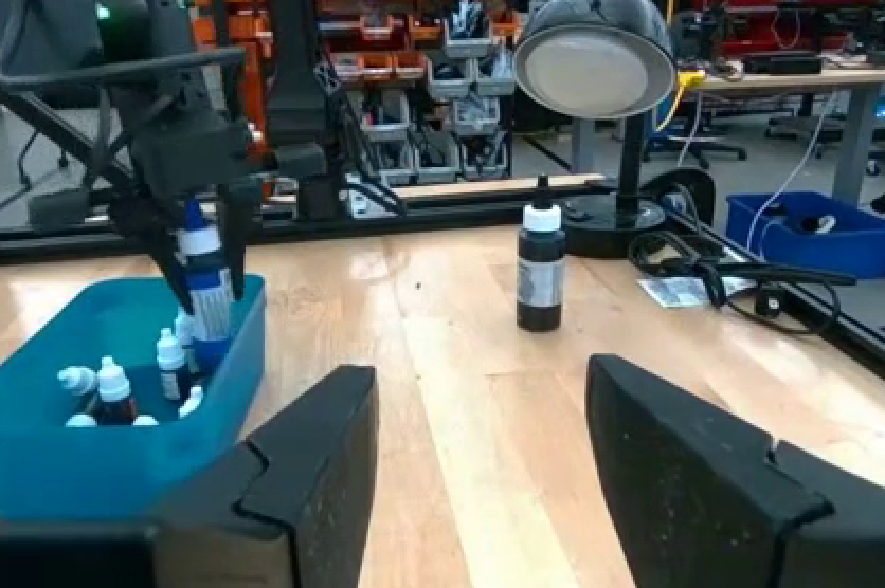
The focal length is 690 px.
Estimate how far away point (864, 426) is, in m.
0.406
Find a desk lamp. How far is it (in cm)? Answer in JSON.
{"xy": [595, 70], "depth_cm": 53.8}
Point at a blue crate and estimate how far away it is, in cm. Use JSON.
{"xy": [56, 472], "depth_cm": 32.1}
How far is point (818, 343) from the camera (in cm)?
50.1
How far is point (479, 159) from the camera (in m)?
2.523
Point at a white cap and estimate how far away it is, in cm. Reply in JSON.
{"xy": [115, 388], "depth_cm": 40.3}
